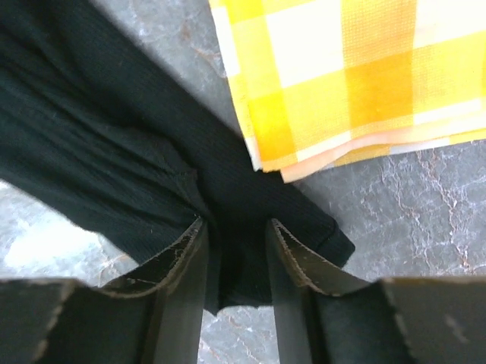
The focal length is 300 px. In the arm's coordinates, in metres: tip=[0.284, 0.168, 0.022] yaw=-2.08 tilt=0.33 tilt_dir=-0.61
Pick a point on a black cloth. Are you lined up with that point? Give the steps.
Black cloth: at (107, 140)
Going straight down, the gripper lands at: (237, 224)
Gap right in the picture ≈ -0.054 m
Gap up in the picture ≈ 0.047 m
Picture right, in the arm's axes = (cos(yaw), sin(yaw)) = (cos(-2.08), sin(-2.08)) = (-0.487, -0.873)
Picture up, in the arm's axes = (-sin(yaw), cos(yaw)) = (0.873, -0.487)
Move = gap right * picture right + gap up * picture up = -0.054 * (-0.487, -0.873) + 0.047 * (0.873, -0.487) = (0.067, 0.024) m
New position = tip + move = (0.284, 0.168) + (0.067, 0.024) = (0.351, 0.192) m
Distance to move = sqrt(0.067^2 + 0.024^2) = 0.071 m
Lined up (within 0.02 m)? 0.071 >= 0.02, so no
